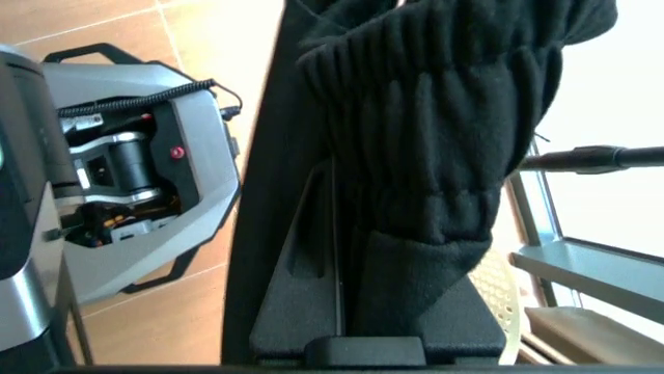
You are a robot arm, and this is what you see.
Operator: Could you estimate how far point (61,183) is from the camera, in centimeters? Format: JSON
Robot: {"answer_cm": 34.9}
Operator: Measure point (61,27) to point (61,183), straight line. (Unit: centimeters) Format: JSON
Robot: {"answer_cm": 90.0}
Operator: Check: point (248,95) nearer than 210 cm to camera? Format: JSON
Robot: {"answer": true}
